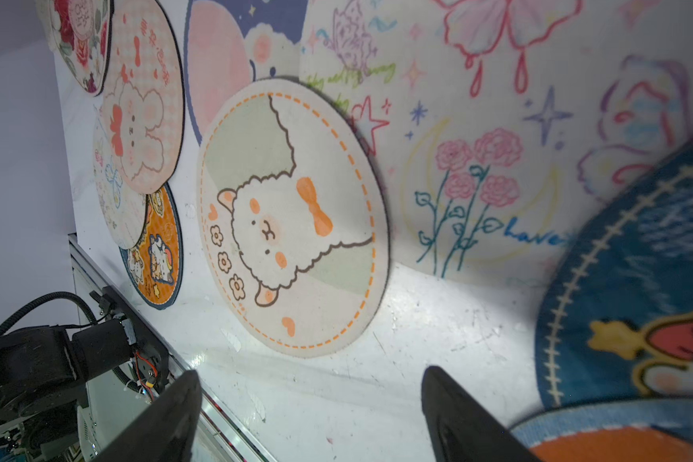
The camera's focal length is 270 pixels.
- In the picture, is the blue cartoon coaster seen at (616, 316) further left or further right than the bear-printed coaster seen at (294, 223)?
[A] right
[B] left
- [A]
- relative to the camera, is the bear-printed coaster seen at (294, 223) farther or closer than the blue cartoon coaster seen at (616, 316)?
[A] farther
[B] closer
- [A]
- Should the gripper move down or up in the image if it needs to close in on the blue cartoon coaster seen at (616, 316)?
[A] up
[B] down
- [A]
